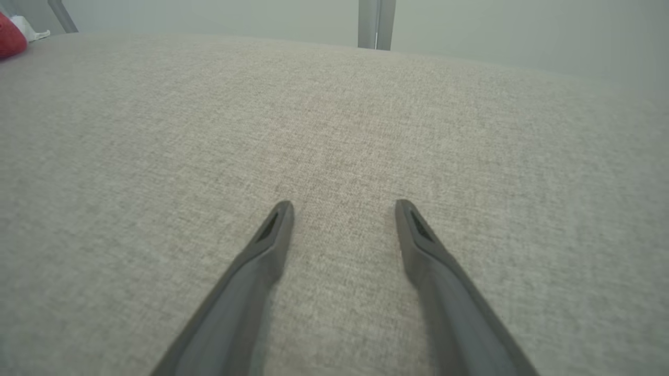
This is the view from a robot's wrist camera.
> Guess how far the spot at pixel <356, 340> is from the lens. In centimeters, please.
7.0 centimeters.
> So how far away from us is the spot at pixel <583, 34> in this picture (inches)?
14.8 inches.
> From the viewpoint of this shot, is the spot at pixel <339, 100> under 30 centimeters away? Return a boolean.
True
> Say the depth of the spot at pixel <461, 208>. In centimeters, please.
9.9 centimeters.
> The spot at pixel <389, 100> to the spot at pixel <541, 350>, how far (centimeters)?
13.5 centimeters.
